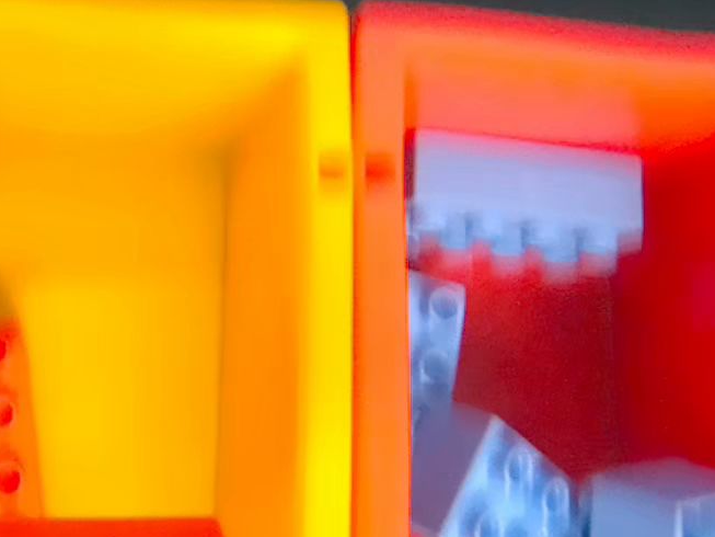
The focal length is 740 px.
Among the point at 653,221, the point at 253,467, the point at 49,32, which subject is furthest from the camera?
the point at 653,221

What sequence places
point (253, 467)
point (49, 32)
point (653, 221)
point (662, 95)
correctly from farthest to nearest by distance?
point (653, 221)
point (662, 95)
point (253, 467)
point (49, 32)

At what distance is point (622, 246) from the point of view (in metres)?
0.248

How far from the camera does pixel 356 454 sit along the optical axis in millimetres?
159

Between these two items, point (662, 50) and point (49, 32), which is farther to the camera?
point (662, 50)

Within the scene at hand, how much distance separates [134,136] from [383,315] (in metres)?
0.095

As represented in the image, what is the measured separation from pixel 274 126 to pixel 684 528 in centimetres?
12.5

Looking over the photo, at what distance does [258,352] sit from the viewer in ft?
0.598

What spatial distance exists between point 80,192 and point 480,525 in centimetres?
13.3

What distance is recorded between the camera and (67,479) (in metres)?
0.205

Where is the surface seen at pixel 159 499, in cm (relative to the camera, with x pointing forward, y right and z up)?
(21.5, -5.7, -6.3)

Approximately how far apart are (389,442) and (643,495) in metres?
0.079

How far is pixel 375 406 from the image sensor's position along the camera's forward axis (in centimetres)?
16.0

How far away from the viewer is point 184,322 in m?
0.221

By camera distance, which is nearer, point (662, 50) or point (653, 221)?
point (662, 50)

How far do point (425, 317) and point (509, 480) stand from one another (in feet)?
0.134

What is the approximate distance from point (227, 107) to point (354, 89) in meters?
0.043

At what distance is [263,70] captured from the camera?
17.7cm

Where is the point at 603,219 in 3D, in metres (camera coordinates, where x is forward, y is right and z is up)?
(0.237, 0.061, 0.014)

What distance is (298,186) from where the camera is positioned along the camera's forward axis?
164 mm

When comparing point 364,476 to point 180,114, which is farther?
point 180,114

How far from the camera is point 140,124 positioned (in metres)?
0.203

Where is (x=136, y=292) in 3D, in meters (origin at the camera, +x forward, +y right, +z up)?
(0.217, -0.066, -0.008)
